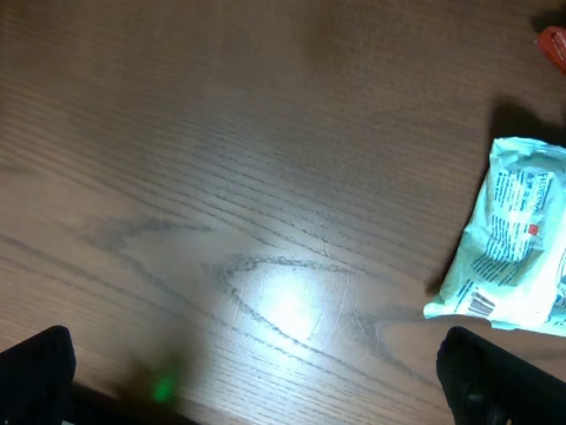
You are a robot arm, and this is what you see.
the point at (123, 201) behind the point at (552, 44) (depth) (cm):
7.0
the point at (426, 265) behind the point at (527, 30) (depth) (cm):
4.6
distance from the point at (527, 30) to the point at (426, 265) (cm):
14.9
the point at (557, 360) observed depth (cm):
27.7
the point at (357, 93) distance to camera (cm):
24.1
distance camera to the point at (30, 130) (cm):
27.3
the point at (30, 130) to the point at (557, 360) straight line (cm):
41.3
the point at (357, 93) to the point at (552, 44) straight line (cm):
10.1
